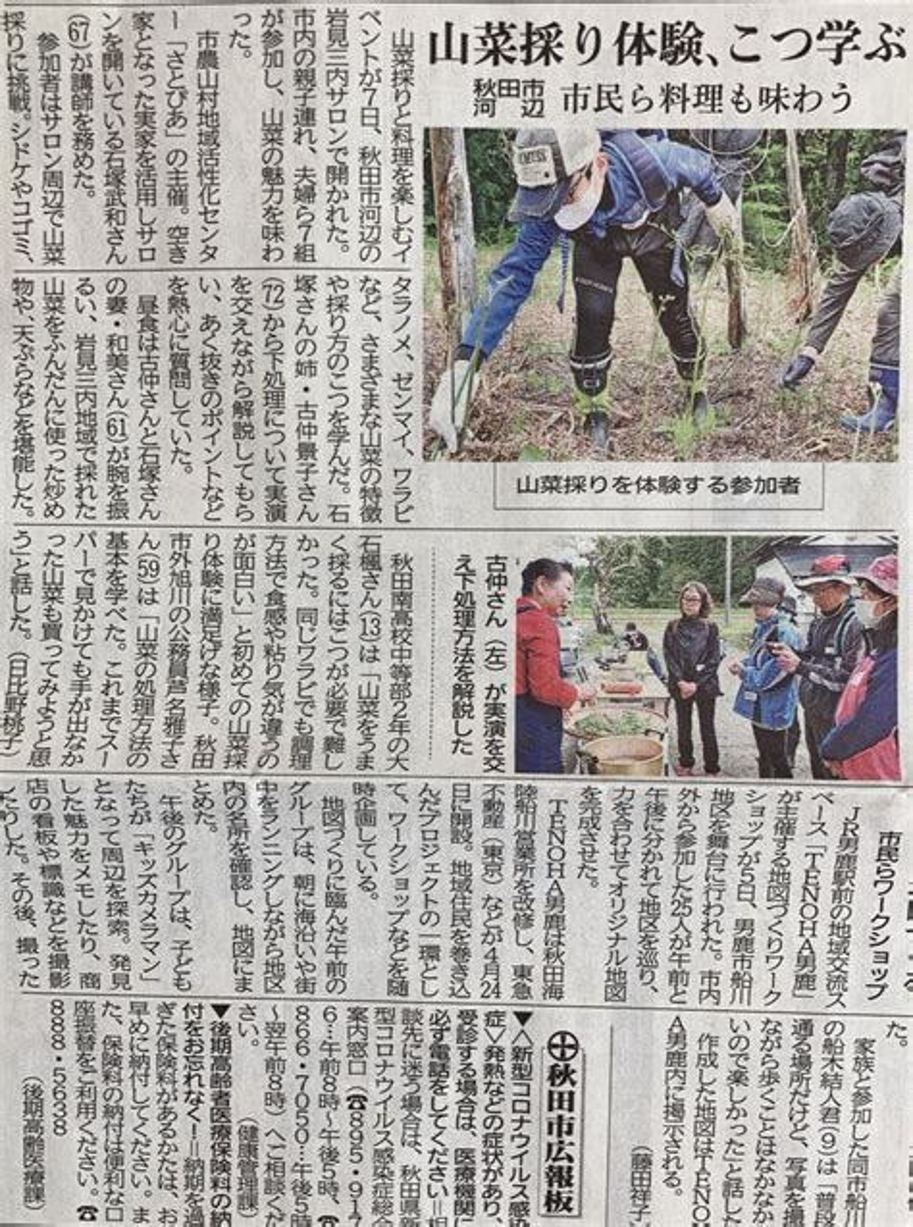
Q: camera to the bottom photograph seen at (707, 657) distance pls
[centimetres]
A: 27.6 centimetres
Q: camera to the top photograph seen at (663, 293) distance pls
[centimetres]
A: 27.4 centimetres
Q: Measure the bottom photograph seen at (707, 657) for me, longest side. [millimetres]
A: 61 millimetres
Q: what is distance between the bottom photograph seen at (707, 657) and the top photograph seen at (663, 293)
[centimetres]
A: 5.9 centimetres
